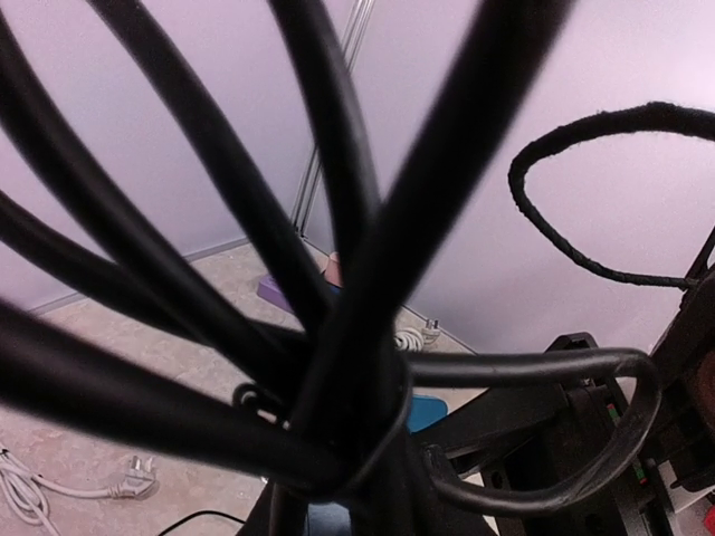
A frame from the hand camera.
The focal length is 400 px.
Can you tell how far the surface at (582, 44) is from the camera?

roughly 53.5 cm

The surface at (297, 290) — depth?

roughly 6.4 cm

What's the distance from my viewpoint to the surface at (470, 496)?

roughly 6.9 cm

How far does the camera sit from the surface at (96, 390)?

roughly 3.3 cm

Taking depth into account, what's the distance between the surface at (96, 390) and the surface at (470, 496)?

roughly 7.0 cm

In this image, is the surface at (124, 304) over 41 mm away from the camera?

yes

